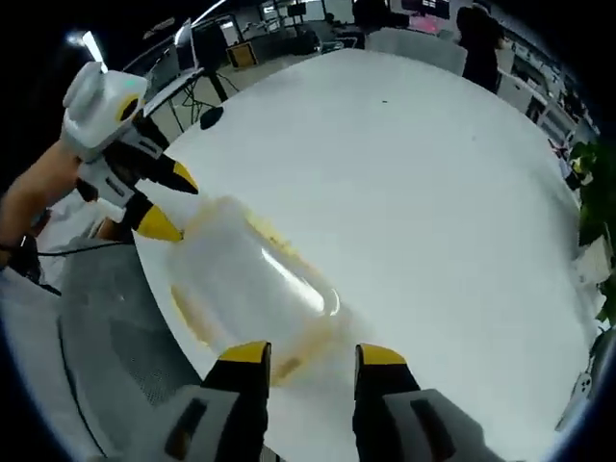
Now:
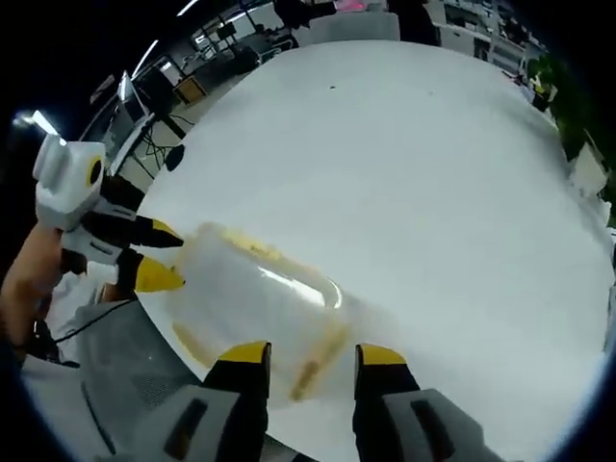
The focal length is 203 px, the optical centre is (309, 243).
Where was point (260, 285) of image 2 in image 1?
[266, 274]
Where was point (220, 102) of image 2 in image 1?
[270, 77]
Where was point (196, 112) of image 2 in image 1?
[244, 79]
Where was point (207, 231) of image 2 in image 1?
[227, 205]
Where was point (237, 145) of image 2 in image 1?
[277, 128]
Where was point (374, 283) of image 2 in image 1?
[372, 304]
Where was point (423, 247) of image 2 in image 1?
[424, 285]
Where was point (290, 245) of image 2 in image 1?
[305, 245]
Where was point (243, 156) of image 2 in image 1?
[282, 141]
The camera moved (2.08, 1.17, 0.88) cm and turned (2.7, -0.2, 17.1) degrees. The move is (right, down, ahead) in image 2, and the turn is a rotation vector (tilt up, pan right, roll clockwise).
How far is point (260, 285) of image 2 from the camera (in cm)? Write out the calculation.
In image 1: (266, 274)
Lens distortion: small
Corrected for the turn = (266, 274) rotated by (-2.7, 0.2, -17.1) degrees = (279, 295)
Disparity in x = 279 - 260 = 19 px
Pixels from centre = 279 - 309 = -30 px
Depth = (focal length · move right - pixels from centre · move ahead) / disparity = (203 · 2.08 - (-30) · 0.88) / 19 = (422.24 - (-26.4)) / 19 = 448.64 / 19 = 23.6 cm
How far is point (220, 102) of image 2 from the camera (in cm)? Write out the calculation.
In image 1: (270, 77)
Lens distortion: too large to triangulate
Depth ≈ 53.3 cm
